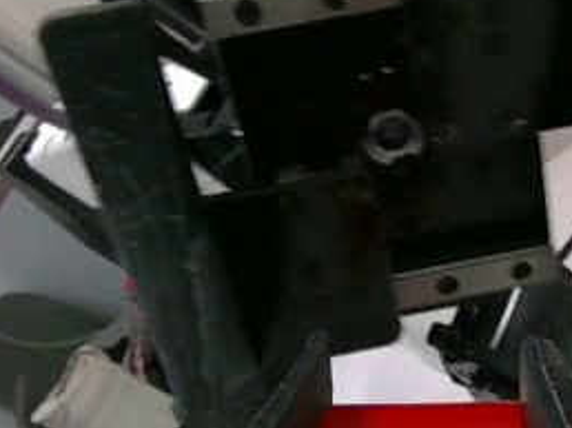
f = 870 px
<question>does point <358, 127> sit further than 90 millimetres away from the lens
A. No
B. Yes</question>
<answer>B</answer>
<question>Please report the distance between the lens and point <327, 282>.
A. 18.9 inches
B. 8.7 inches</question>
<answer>B</answer>
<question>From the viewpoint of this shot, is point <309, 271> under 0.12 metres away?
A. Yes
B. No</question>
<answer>B</answer>
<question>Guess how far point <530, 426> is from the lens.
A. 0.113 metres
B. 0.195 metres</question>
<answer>A</answer>
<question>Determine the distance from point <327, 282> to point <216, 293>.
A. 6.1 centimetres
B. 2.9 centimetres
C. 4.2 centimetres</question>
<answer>C</answer>
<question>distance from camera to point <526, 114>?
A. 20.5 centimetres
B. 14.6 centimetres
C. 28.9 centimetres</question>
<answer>A</answer>
